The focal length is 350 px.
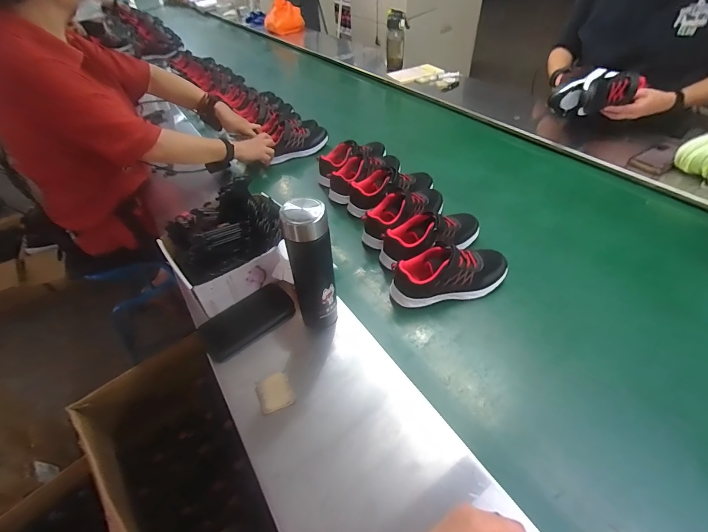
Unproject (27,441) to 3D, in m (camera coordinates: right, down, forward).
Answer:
(-0.942, 0.507, 0.962)

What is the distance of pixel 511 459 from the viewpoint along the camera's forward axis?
0.458 m

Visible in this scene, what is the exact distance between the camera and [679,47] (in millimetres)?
916

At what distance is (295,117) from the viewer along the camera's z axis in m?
1.122

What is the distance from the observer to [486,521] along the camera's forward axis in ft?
1.125

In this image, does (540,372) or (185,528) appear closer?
(540,372)

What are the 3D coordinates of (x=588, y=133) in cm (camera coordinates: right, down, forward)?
(67.9, -38.4, 103.1)

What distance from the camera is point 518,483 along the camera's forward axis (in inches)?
17.34

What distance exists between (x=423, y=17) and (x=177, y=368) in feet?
7.581

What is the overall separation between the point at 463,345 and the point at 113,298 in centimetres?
127.5

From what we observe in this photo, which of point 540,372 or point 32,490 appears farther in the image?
point 32,490

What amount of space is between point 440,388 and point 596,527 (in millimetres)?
224

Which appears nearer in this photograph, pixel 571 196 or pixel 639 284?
pixel 639 284

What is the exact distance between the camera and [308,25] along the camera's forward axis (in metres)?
2.290

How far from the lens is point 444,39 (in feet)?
7.188

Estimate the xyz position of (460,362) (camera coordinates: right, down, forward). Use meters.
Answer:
(0.170, 0.154, 0.557)

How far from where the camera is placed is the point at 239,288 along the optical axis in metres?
0.594

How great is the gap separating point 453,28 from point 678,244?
6.797 ft

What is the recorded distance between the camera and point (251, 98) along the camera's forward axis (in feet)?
3.847

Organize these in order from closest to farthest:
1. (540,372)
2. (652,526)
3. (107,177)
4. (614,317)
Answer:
(652,526), (540,372), (614,317), (107,177)

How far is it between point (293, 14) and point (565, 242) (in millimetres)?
1927

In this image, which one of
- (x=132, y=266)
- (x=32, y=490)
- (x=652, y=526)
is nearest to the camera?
(x=652, y=526)

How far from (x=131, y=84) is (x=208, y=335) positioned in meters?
0.676
